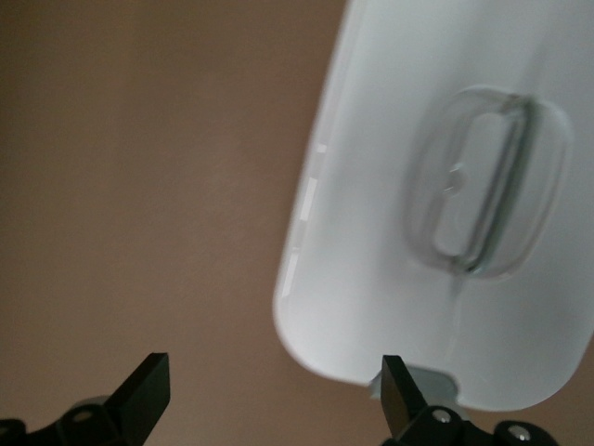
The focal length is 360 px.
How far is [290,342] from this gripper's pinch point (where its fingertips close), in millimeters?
117

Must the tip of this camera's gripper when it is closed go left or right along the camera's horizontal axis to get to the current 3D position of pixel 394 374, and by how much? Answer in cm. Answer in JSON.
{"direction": "right", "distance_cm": 4.5}

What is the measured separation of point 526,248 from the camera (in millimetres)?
260

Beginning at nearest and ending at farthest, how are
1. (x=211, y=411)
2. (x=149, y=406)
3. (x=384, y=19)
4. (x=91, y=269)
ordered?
(x=149, y=406) → (x=384, y=19) → (x=91, y=269) → (x=211, y=411)

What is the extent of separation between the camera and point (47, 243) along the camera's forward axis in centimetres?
33.4

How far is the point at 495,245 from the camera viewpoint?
259 mm

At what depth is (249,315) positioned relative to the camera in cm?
35.3

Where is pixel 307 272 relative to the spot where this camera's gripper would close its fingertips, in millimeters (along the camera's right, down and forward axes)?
(16, -29, 101)

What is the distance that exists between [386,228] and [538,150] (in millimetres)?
117

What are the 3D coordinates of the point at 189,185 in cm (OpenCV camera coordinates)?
(-9.7, -3.7, 31.8)

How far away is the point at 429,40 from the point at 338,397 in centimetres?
33.2

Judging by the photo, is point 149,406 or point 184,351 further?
point 184,351

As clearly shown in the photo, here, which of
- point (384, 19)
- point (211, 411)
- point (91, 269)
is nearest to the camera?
point (384, 19)

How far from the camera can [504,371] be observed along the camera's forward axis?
279 mm

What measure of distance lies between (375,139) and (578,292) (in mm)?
193

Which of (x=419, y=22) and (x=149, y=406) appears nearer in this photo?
(x=149, y=406)

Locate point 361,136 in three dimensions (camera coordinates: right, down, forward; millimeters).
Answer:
(42, -62, 244)

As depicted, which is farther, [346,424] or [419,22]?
[346,424]

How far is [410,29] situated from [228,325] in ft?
0.973

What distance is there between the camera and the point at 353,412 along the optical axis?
0.376 m

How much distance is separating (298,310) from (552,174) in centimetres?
20.6

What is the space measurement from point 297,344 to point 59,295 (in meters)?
0.244

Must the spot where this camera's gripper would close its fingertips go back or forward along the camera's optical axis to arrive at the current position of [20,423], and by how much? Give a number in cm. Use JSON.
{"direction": "back", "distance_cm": 6.3}

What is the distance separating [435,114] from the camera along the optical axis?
24.2 centimetres

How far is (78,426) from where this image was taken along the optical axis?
3.92 inches

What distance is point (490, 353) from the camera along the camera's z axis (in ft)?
0.904

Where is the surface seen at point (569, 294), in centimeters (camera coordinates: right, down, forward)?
(20.3, 5.0, 26.8)
